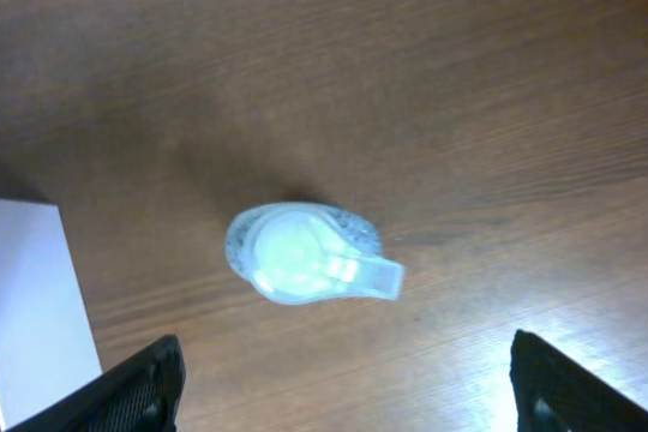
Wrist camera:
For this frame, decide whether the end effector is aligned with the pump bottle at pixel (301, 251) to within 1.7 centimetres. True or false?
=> false
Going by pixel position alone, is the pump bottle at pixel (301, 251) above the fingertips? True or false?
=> true
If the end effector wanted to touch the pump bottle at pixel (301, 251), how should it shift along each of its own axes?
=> 1.6 centimetres left, 2.3 centimetres down, 9.2 centimetres forward
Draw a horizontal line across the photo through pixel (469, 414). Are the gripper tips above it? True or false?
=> true
